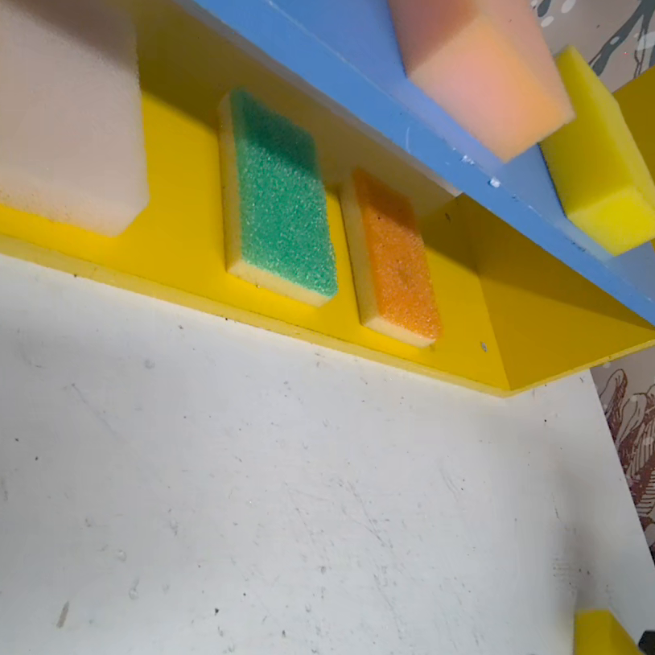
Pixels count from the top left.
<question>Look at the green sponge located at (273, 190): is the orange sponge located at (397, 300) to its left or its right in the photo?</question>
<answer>right</answer>
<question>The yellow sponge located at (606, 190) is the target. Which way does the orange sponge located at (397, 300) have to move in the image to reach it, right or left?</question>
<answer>right</answer>
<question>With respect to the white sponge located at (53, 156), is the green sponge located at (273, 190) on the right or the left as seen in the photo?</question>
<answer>right</answer>
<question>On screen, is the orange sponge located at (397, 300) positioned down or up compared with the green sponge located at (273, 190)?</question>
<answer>down</answer>
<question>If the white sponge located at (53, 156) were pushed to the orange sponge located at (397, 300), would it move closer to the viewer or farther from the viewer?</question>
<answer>farther</answer>
